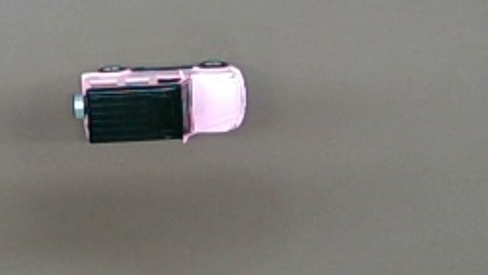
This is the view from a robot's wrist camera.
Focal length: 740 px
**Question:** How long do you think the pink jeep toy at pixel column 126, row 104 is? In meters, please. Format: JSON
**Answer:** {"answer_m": 0.129}

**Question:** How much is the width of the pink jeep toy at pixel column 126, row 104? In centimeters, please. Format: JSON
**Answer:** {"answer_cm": 5.3}

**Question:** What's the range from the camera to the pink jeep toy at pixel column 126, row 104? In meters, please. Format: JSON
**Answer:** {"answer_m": 0.541}

